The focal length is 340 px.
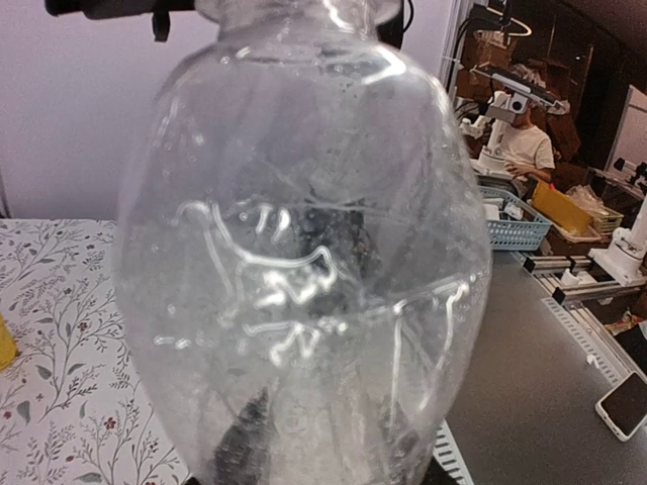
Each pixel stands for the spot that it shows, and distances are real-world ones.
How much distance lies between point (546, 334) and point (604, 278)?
398 millimetres

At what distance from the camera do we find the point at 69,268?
47.6 cm

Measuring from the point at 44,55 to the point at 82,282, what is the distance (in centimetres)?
47.7

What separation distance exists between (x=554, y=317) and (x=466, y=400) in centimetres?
30.9

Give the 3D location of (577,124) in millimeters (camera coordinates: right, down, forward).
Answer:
(3434, -1513, 3542)

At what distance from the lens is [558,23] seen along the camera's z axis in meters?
3.029

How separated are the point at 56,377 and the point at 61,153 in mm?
509

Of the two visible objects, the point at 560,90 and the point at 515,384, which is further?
the point at 560,90

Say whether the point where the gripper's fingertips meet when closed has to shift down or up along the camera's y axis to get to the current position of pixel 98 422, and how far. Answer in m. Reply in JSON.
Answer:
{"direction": "down", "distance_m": 0.145}

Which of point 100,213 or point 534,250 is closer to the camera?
point 100,213

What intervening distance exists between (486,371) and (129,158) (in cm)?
74.5

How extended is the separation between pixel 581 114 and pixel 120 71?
16.555 feet

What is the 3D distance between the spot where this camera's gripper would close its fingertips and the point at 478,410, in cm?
36.8

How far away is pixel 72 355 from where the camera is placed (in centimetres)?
34.1

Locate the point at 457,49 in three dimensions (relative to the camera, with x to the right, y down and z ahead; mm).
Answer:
(288, -397, 610)

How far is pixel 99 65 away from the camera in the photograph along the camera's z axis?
0.518m

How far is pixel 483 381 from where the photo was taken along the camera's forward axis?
15.82 inches

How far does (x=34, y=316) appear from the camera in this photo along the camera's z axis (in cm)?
37.3

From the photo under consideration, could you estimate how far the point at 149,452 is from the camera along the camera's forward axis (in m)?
0.268

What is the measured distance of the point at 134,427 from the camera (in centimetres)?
28.6

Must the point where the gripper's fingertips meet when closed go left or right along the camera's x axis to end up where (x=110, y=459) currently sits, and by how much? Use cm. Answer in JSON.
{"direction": "left", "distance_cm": 20.7}

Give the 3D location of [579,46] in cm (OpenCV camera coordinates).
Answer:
(341.4, -251.6, 315.2)

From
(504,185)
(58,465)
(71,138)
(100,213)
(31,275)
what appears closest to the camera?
(58,465)

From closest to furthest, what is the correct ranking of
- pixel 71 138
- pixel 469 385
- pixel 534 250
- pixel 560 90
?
pixel 469 385 → pixel 71 138 → pixel 534 250 → pixel 560 90

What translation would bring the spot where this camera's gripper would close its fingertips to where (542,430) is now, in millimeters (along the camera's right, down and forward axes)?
(282, 193, 235)

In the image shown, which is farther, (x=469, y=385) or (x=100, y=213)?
(x=100, y=213)

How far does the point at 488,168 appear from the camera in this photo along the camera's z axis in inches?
48.23
